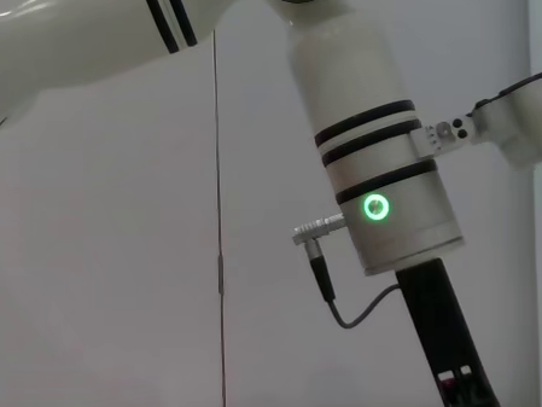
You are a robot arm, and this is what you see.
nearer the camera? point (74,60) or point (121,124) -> point (74,60)
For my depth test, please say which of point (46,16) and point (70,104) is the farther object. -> point (70,104)
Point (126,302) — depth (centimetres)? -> 81.9 centimetres
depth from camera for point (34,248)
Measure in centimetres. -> 80.0 centimetres
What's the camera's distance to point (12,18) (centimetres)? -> 36.8 centimetres
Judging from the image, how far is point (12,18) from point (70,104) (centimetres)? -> 43.6 centimetres
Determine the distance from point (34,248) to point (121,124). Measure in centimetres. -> 16.6 centimetres
